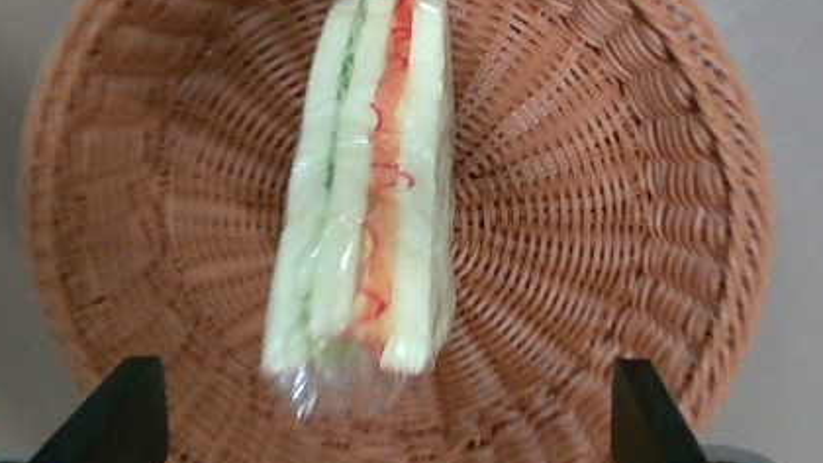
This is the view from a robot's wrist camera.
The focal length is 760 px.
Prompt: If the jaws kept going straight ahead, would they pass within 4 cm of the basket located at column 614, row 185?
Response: no

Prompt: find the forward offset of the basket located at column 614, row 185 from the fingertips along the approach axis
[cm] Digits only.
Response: 16.4

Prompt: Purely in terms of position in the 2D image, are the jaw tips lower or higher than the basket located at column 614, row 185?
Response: lower

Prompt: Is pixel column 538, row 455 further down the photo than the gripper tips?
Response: yes

